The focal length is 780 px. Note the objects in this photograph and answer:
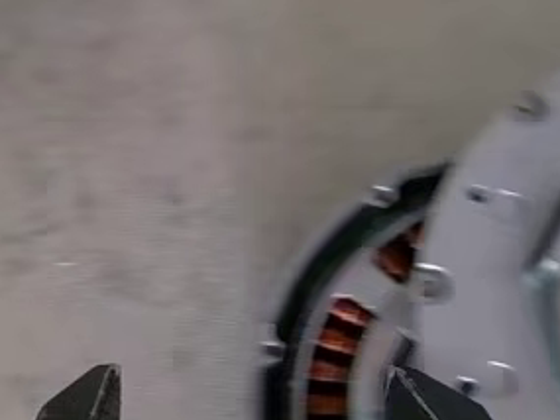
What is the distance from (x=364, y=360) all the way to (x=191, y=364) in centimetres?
3.9

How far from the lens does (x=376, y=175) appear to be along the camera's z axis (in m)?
0.167

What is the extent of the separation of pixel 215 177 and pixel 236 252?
18 mm

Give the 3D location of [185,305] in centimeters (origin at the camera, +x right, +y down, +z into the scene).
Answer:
(-2.0, 2.0, 16.2)

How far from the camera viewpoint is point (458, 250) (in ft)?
0.351

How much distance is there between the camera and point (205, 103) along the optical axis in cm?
17.6

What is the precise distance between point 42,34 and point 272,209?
0.071 m

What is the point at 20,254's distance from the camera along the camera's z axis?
0.169 meters

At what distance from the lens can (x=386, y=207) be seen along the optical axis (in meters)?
0.149

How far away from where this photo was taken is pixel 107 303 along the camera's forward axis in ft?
0.538

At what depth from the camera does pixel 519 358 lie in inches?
3.97

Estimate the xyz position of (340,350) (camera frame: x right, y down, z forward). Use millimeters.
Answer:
(10, 25, 139)

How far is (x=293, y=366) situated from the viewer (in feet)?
0.471

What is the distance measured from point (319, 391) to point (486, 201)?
5.0 cm

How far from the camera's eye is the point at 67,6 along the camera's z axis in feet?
0.607

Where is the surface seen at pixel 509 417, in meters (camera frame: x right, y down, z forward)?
(0.028, 0.026, 0.099)
